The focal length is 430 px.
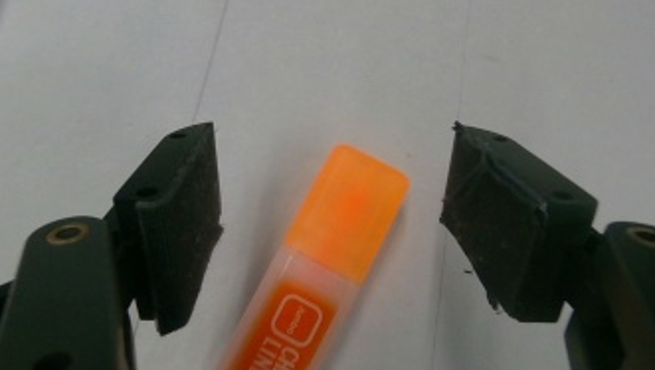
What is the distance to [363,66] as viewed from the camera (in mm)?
160

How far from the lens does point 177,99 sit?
0.150 m

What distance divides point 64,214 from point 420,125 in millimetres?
125

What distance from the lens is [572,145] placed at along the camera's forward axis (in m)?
0.159

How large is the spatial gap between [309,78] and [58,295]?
11.6cm

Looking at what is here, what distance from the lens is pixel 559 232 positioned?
8.0cm

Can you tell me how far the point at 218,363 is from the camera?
0.420 feet

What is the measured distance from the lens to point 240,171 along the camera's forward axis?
0.145 metres

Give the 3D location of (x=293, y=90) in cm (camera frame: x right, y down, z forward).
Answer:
(-1.2, -3.4, 15.5)

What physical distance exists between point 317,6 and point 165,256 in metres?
0.122

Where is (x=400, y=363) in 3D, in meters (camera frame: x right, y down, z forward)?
(0.023, 0.055, 0.133)

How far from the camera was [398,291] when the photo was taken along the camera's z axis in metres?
0.138

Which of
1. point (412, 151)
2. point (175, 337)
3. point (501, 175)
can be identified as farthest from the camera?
point (412, 151)

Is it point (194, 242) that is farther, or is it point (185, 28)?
point (185, 28)

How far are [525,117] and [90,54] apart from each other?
160 millimetres

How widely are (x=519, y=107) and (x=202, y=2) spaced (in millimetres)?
124

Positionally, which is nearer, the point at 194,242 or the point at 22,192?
the point at 194,242

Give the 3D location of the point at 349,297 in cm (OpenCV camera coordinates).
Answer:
(0.6, 3.2, 12.1)

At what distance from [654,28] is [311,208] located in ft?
0.518

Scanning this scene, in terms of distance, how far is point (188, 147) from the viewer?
0.095 m

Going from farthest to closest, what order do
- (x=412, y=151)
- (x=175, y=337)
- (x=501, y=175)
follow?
(x=412, y=151), (x=175, y=337), (x=501, y=175)

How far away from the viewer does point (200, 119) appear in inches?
5.86

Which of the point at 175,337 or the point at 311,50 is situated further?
the point at 311,50
